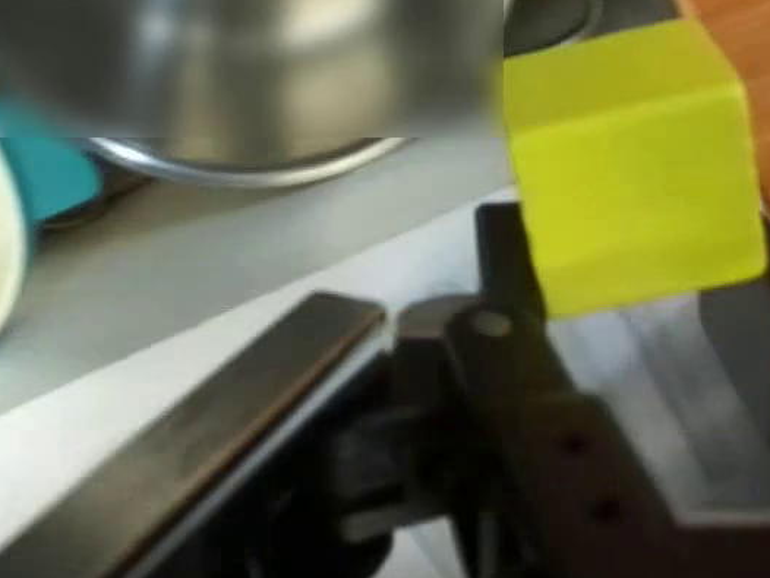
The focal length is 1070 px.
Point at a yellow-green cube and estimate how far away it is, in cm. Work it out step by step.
Position in the image: (638, 177)
Edges: (518, 189), (754, 141)
Span in the image = √((754 − 518)² + (189 − 141)²) = 241 px
Physical span ≈ 3.0 cm
Depth = focal length × physical span ÷ span in the image = 1070 × 3.0 ÷ 241 = 13.3 cm
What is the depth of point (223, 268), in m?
0.260
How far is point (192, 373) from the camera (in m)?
0.251
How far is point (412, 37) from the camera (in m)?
0.254
